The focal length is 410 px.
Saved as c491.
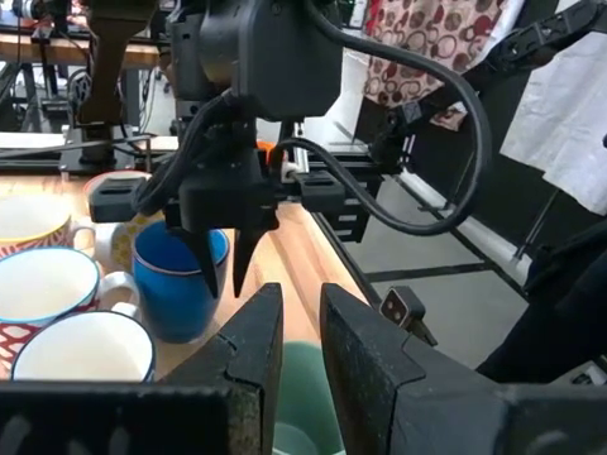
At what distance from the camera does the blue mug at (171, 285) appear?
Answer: about 0.34 m
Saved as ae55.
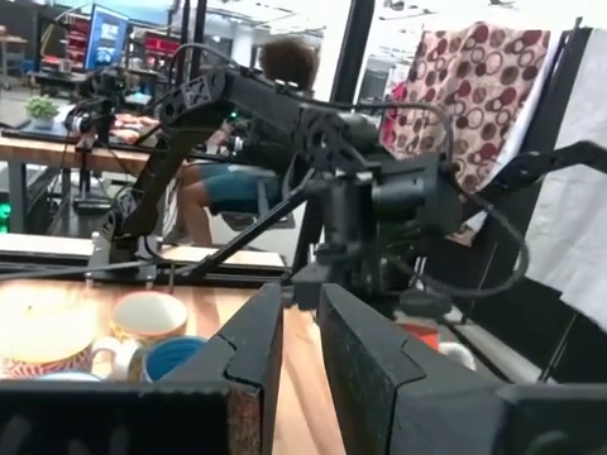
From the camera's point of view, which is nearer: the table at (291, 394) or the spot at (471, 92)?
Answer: the table at (291, 394)
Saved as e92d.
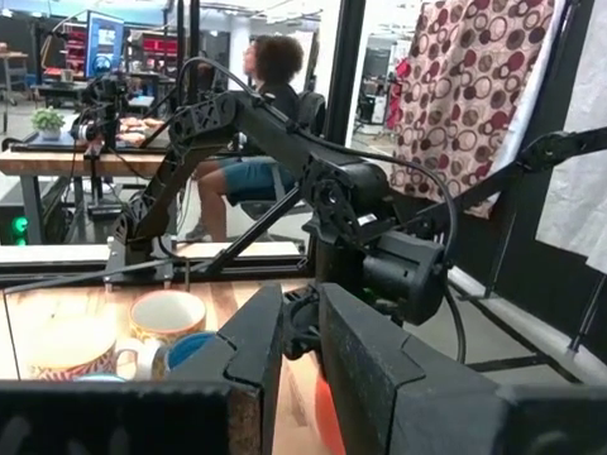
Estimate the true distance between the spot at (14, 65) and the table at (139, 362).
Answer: about 6.60 m
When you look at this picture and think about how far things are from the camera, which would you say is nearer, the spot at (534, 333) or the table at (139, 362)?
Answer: the table at (139, 362)
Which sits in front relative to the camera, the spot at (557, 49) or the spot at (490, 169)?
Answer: the spot at (557, 49)
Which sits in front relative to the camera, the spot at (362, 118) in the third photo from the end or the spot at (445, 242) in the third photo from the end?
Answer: the spot at (445, 242) in the third photo from the end
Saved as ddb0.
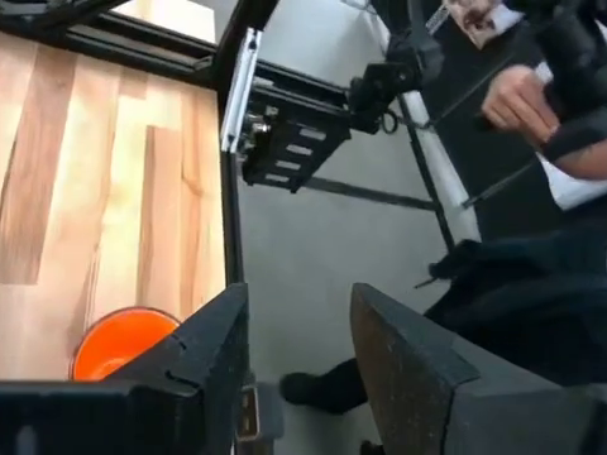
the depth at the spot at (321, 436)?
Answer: about 1.30 m
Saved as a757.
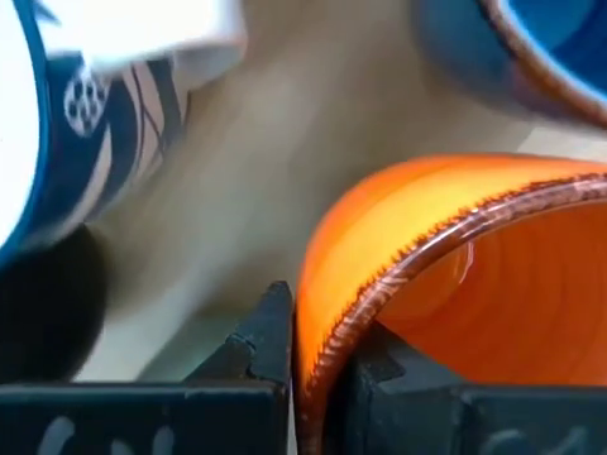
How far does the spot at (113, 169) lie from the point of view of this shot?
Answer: about 0.09 m
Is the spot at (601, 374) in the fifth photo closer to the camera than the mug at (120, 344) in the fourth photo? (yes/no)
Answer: yes
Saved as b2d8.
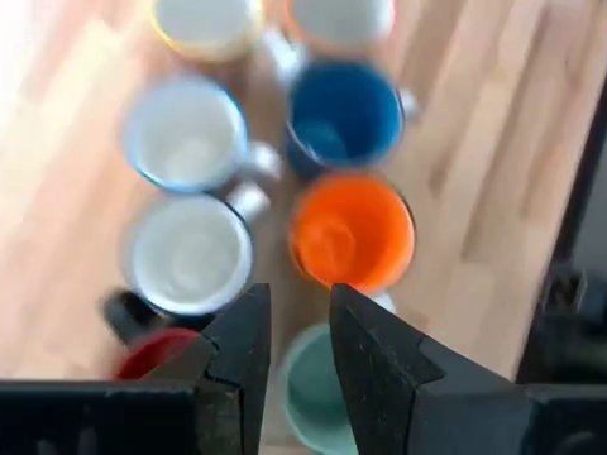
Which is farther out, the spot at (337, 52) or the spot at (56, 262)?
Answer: the spot at (56, 262)
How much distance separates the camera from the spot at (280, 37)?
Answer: about 0.31 m
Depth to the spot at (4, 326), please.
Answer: about 0.38 m
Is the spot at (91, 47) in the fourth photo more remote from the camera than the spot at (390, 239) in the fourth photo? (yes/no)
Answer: no
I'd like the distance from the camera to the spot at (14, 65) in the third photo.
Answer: about 5.25 m
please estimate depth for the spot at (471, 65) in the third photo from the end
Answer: about 2.39 m
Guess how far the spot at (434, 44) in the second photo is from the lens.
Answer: about 2.97 m
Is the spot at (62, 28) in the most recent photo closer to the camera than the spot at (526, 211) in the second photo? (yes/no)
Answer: yes
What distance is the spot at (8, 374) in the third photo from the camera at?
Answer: about 0.52 m
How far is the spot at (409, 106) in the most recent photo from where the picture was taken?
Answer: about 0.47 m
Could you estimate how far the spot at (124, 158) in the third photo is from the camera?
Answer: about 1.69 m
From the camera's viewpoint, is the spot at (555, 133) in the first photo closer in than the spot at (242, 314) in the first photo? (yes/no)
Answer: no
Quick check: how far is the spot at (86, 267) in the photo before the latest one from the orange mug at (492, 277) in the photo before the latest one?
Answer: about 0.16 m
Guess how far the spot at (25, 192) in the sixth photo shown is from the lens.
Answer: about 0.40 m
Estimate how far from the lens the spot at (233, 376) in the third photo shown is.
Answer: about 0.06 m
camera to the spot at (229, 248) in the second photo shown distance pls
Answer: about 0.81 m
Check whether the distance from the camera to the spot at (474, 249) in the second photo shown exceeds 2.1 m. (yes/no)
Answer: yes
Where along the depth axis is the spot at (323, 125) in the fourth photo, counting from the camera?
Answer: about 0.67 m
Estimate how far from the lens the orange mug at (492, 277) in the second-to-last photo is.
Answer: about 0.14 m
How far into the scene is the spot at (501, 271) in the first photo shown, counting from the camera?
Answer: about 2.39 m
